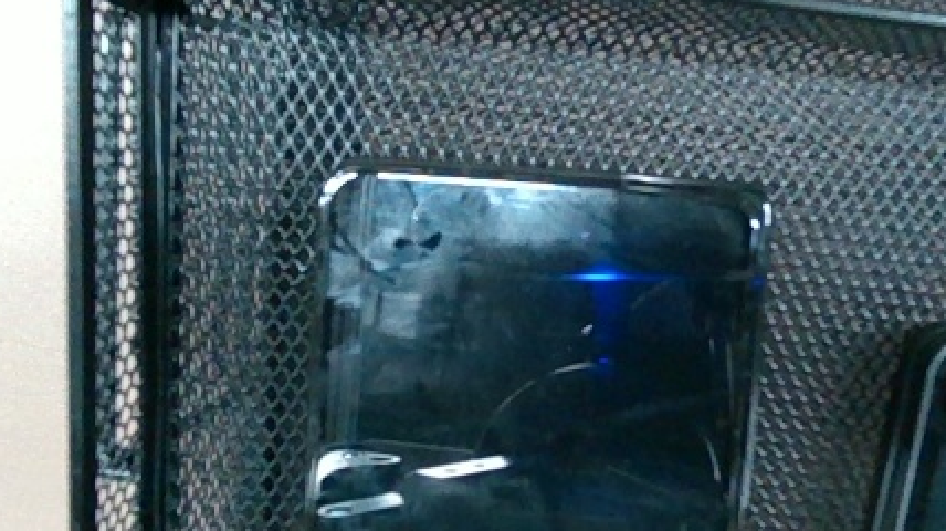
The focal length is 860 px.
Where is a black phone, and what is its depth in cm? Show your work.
Position in the image: (535, 348)
Edge pixels: (309, 485), (740, 506)
Size in pixels = sqrt((740 - 309)^2 + (506 - 485)^2) = 432 px
Physical size ≈ 6.7 cm
Distance from the camera = focal length * physical size / size in pixels = 860 * 6.7 / 432 = 13.3 cm
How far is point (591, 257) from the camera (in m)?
0.129
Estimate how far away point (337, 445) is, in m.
0.132
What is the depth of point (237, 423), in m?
0.183
